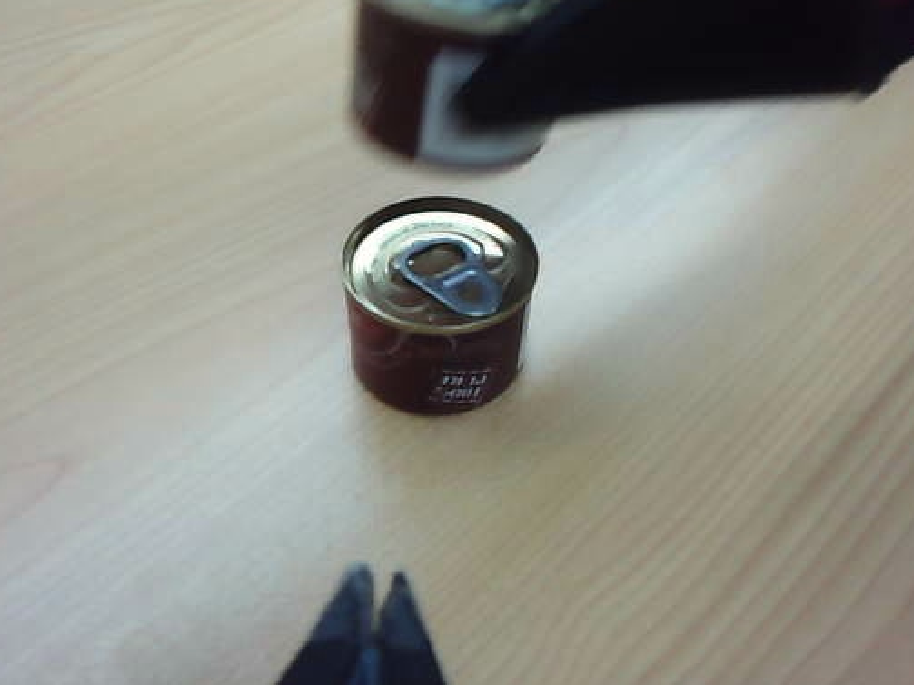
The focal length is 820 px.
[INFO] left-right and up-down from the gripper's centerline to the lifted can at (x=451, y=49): right 7 mm, up 35 mm
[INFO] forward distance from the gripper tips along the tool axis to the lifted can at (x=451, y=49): 114 mm
